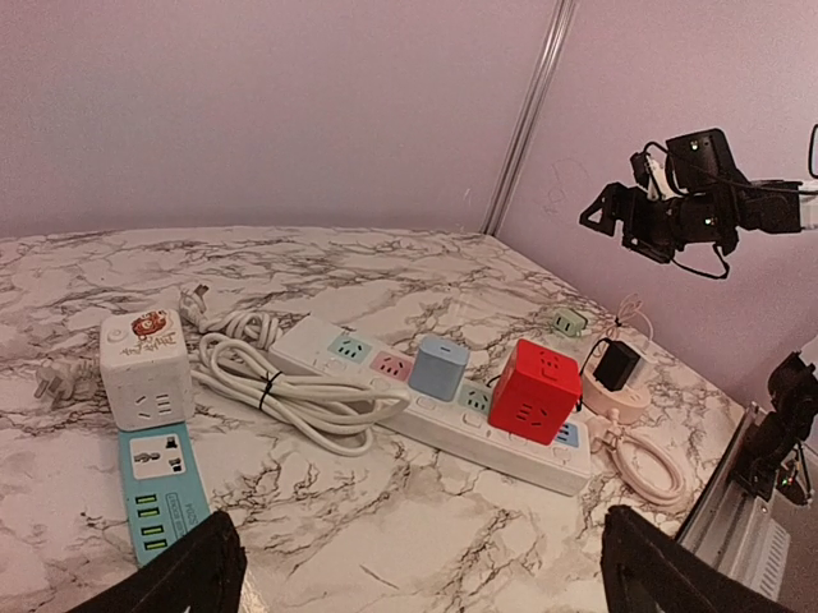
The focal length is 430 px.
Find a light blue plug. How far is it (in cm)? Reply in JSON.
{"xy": [441, 360], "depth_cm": 34.7}
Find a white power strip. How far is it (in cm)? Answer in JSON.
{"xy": [316, 348], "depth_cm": 37.9}
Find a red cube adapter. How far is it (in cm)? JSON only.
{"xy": [538, 390], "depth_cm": 32.7}
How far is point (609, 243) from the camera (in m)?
0.839
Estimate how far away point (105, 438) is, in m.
0.251
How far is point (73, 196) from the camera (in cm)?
48.0
